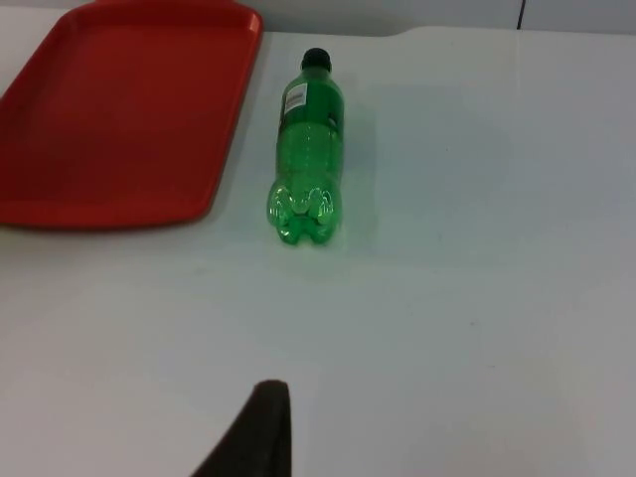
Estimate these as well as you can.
camera range to pixel (352, 404) (cm) ... 41.5
pixel (64, 227) distance from lens (cm) ... 52.3
lens-to-pixel (579, 91) distance (cm) ... 62.3
depth reading for pixel (522, 335) (cm) ... 44.3
pixel (309, 20) depth from viewpoint (cm) ... 74.1
pixel (170, 256) depth value (cm) ... 51.2
